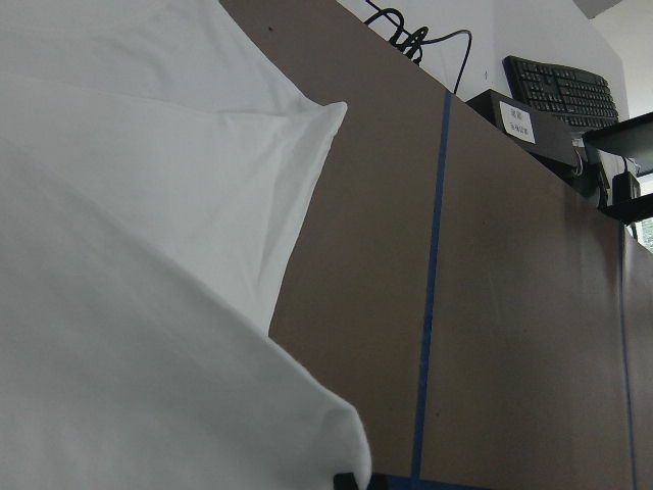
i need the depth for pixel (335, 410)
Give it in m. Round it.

0.22 metres

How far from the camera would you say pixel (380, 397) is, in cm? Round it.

37 centimetres

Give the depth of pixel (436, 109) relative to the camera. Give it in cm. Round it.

51 centimetres

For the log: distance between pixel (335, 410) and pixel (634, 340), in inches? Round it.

26 inches

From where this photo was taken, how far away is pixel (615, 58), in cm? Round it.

127 centimetres

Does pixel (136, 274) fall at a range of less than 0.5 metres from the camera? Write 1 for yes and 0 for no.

1

